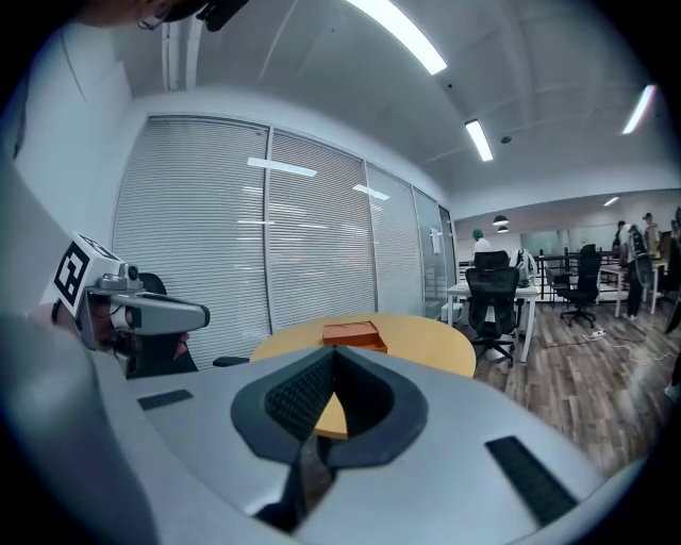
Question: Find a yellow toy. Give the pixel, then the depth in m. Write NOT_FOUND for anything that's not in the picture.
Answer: NOT_FOUND

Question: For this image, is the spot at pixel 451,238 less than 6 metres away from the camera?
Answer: Yes.

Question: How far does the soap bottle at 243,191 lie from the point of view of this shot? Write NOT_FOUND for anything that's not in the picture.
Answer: NOT_FOUND

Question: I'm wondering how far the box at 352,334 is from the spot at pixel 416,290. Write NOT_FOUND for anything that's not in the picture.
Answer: 1.92 metres.

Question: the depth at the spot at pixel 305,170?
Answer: 1.30 metres.

